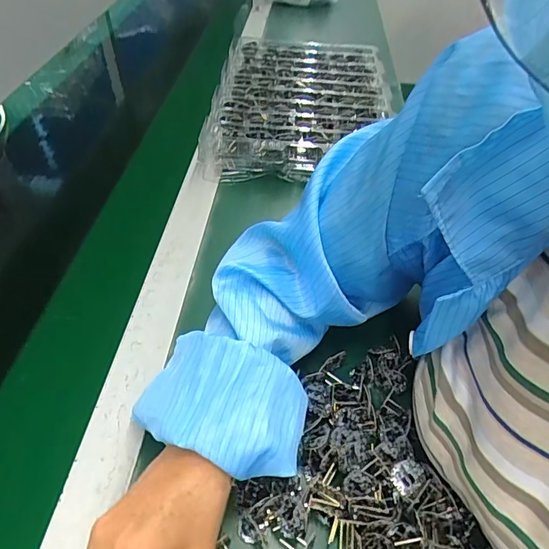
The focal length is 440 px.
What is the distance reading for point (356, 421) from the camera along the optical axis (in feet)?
1.190

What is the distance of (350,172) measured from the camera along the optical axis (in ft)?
1.113

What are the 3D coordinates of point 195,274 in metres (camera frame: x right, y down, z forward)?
(-0.086, 0.000, 0.487)

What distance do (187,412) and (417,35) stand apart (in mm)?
1061

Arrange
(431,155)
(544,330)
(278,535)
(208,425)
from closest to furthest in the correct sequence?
(544,330)
(431,155)
(208,425)
(278,535)

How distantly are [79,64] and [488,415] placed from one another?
1.111 meters

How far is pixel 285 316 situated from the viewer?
1.272 feet

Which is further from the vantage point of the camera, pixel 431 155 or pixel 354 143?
pixel 354 143

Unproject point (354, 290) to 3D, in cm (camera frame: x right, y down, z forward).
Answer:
(7.2, 1.5, 39.9)

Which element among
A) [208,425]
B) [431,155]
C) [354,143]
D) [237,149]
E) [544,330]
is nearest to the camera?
[544,330]

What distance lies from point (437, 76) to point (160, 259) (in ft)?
1.164

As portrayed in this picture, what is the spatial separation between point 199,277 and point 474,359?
0.294m

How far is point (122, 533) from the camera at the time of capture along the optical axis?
0.815 feet

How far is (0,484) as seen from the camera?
362mm

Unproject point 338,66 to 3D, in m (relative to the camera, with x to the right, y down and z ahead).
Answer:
(0.116, -0.375, 0.800)

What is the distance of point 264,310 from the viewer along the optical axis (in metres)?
0.376

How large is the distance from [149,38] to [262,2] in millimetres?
541

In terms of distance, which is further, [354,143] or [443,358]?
[354,143]

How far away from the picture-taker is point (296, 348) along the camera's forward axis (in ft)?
1.259

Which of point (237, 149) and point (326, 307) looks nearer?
point (326, 307)

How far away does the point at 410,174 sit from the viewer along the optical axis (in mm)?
277

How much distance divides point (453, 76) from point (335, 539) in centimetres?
31.6

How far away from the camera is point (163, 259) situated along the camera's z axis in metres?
0.513
